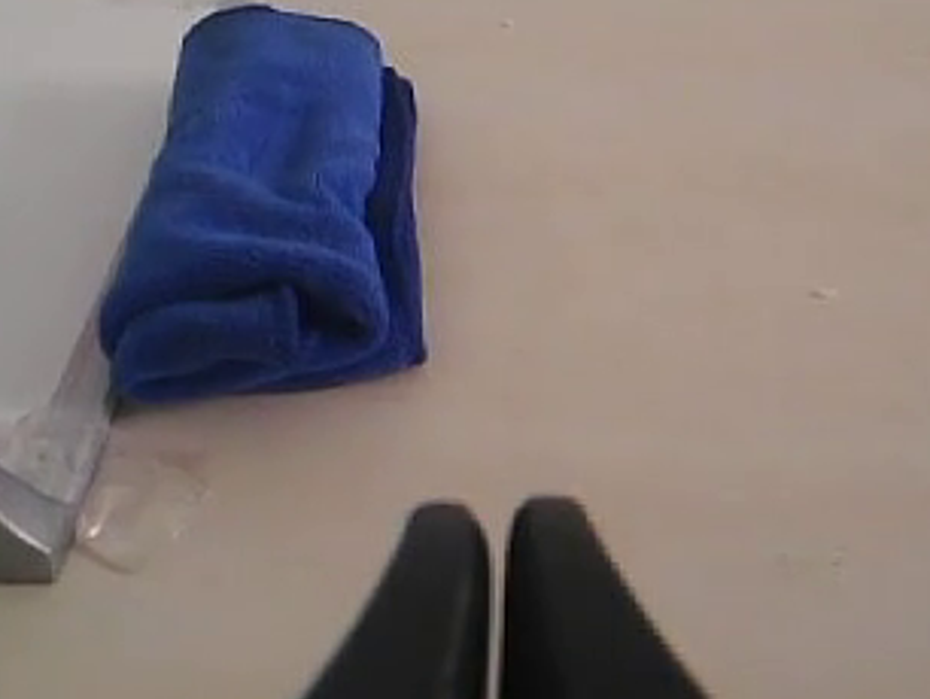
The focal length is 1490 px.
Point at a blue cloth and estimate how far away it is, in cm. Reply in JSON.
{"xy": [265, 278], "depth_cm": 38.0}
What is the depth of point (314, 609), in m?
0.335
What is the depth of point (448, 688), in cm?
8.7
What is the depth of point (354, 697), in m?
0.086
